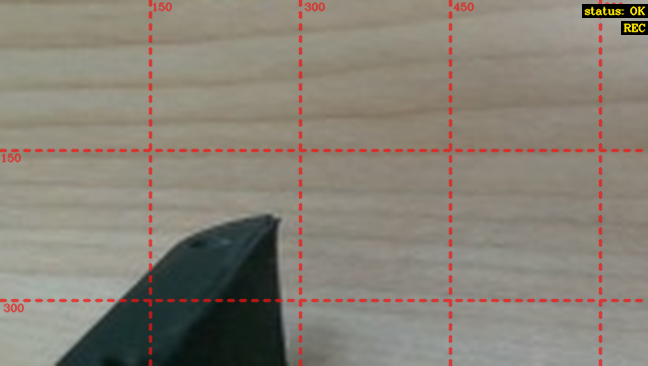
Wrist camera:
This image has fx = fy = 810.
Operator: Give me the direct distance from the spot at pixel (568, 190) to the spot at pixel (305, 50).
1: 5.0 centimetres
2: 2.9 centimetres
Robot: 1
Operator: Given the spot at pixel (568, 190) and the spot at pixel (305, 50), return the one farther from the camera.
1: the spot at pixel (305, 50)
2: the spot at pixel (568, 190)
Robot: 1
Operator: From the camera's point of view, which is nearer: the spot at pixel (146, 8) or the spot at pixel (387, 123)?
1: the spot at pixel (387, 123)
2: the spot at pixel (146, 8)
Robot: 1
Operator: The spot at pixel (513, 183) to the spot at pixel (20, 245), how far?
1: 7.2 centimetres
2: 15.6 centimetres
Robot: 1
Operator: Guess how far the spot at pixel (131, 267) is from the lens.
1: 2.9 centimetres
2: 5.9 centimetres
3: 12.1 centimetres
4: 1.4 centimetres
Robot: 3
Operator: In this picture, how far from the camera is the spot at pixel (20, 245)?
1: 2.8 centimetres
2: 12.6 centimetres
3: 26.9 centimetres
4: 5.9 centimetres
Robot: 2
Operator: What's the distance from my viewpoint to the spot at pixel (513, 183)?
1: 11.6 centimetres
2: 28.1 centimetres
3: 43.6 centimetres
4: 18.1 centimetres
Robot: 1
